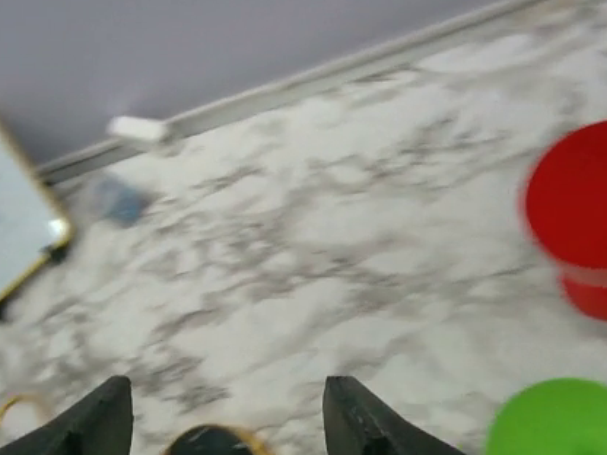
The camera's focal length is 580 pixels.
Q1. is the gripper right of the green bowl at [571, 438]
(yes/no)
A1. No

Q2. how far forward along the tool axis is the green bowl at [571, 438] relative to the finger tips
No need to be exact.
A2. 5 centimeters

